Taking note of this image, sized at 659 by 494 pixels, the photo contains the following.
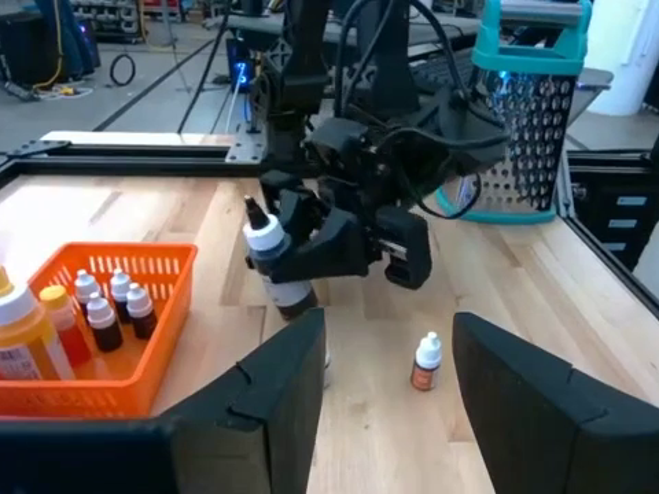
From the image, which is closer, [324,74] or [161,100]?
[324,74]

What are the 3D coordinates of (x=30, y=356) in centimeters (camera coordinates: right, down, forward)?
(-17.9, 6.5, 27.2)

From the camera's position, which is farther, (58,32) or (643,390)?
(58,32)

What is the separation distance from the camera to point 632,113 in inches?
122.51

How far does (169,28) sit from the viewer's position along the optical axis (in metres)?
4.415

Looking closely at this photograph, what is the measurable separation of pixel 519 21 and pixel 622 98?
323.9cm

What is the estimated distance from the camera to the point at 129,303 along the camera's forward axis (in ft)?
1.137

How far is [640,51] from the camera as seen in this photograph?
2843 mm

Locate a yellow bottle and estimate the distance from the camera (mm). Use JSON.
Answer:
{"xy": [7, 319], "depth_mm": 258}

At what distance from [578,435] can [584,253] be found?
0.506 meters

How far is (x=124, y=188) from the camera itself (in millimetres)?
599

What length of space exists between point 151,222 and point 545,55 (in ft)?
1.588

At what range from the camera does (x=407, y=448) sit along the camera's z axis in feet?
0.946

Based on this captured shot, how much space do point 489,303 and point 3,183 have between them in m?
0.623

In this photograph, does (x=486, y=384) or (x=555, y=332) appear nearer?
(x=486, y=384)

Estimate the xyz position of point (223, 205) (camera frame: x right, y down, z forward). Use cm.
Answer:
(-13.4, -5.3, 56.9)

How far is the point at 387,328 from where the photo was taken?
383mm

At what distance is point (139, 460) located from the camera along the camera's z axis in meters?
0.036
